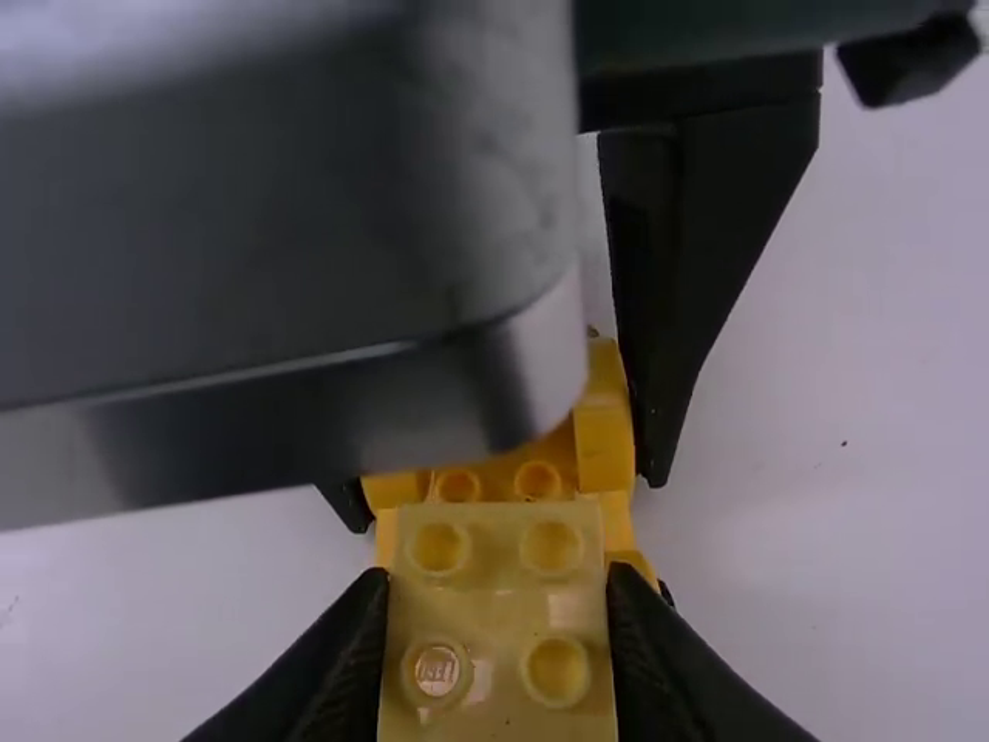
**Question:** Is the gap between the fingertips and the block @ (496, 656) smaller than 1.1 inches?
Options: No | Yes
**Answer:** Yes

